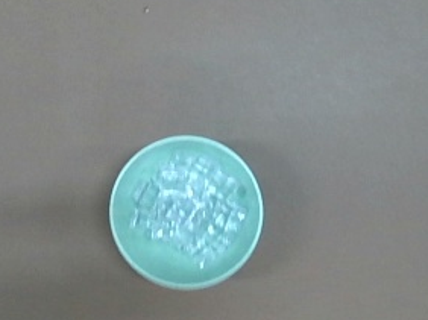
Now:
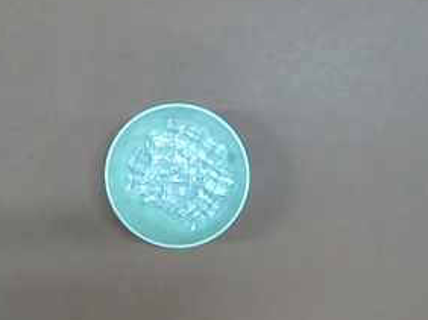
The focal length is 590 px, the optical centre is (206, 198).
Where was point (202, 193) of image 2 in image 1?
[212, 228]
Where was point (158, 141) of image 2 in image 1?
[166, 174]
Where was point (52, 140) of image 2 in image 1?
[53, 170]
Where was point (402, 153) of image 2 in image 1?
[420, 186]
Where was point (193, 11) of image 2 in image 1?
[202, 36]
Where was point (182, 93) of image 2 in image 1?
[191, 122]
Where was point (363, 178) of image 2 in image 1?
[379, 211]
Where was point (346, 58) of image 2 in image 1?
[363, 86]
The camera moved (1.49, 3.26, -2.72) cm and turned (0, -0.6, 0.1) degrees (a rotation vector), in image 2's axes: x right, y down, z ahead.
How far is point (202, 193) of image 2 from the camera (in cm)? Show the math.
Match in image 1: (212, 228)
Lens distortion: small
Corrected for the turn = (212, 228) rotated by (0, 0.6, -0.1) degrees = (218, 228)
Parallax in y = 228 - 193 = 35 px
Pixels from centre = 228 - 198 = 30 px
Depth = (focal length × move down - pixels from centre × move ahead) / parallax = (590 × 3.26 - 30 × (-2.72)) / 35 = (1923.4 - (-81.6)) / 35 = 2005 / 35 = 57.3 cm
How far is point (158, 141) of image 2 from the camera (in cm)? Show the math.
Match in image 1: (166, 174)
Lens distortion: small
Corrected for the turn = (166, 174) rotated by (0, 0.6, -0.1) degrees = (172, 174)
Parallax in y = 174 - 141 = 33 px
Pixels from centre = 174 - 198 = -24 px
Depth = (focal length × move down - pixels from centre × move ahead) / parallax = (590 × 3.26 - (-24) × (-2.72)) / 33 = (1923.4 - 65.28) / 33 = 1858.12 / 33 = 56.3 cm
